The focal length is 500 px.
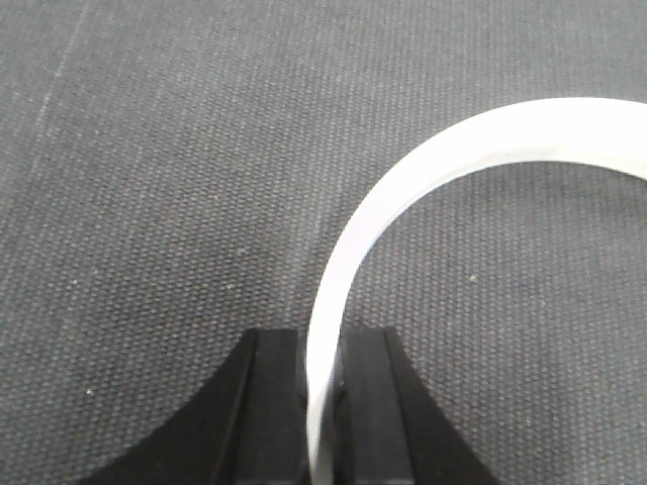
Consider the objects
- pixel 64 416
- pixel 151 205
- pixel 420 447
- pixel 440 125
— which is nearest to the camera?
pixel 420 447

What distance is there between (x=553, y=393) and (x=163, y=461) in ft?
0.362

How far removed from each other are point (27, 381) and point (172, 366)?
0.036m

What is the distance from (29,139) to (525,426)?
162 millimetres

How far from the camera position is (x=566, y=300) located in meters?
0.148

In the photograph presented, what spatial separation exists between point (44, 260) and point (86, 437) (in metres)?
0.048

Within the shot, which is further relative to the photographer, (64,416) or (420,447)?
(64,416)

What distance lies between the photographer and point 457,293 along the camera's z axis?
14.6cm

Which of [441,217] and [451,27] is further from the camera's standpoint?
[451,27]

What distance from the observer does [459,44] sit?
0.591ft

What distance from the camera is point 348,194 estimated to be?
154mm

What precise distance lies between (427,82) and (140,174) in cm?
10.0

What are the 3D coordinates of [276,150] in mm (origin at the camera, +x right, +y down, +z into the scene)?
(-12, -22, 157)

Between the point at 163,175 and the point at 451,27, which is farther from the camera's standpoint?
the point at 451,27

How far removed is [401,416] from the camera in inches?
3.27

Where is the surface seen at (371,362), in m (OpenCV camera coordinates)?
(0.011, 0.027, 0.096)

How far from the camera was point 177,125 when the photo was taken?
156 mm

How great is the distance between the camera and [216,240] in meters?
0.144

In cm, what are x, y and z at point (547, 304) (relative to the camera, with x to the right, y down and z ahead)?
(6.9, 2.5, 14.8)

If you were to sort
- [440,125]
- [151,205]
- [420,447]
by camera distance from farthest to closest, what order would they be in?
[440,125]
[151,205]
[420,447]

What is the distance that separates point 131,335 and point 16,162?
0.063 metres

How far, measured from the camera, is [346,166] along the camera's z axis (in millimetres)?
157

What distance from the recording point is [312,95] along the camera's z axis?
16.5 centimetres
